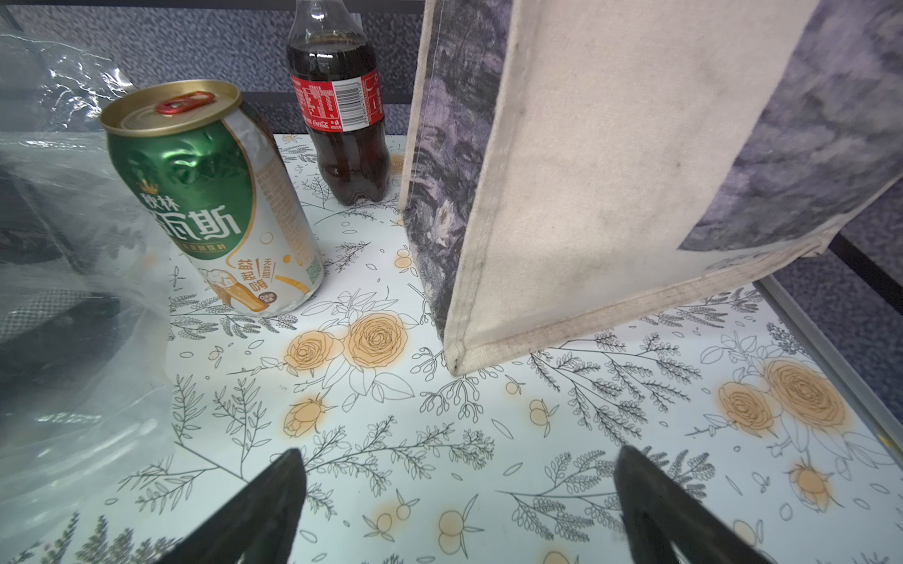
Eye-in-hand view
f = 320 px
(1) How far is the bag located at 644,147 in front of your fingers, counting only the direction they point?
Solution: Only counting the approach direction, the bag located at 644,147 is forward of the fingertip plane by 2.5 inches.
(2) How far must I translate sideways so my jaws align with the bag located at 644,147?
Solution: Relative to the jaws, the side-to-side position of the bag located at 644,147 is 2.7 inches right.
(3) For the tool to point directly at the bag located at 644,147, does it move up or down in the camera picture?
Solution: In the wrist camera image, pointing straight at the bag located at 644,147 requires the gripper to move up.
